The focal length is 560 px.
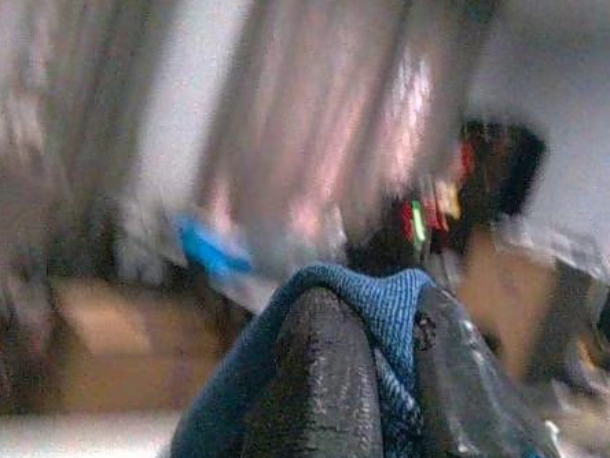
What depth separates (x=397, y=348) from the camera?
74mm

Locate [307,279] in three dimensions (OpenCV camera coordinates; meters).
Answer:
(0.000, 0.008, 0.092)

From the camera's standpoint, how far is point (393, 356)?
73 mm

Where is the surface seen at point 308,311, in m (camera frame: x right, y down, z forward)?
(0.000, 0.012, 0.080)

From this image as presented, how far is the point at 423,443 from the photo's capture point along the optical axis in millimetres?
63

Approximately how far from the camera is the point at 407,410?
0.07 meters

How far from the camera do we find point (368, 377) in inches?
2.61

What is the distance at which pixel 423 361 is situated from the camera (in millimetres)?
71

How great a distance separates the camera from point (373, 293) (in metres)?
0.08

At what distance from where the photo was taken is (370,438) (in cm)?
5.9

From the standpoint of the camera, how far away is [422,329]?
0.253ft
